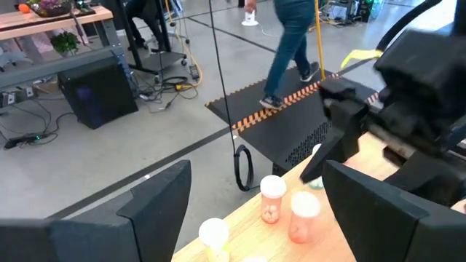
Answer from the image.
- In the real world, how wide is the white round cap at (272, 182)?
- I'd put it at 1.1 inches.
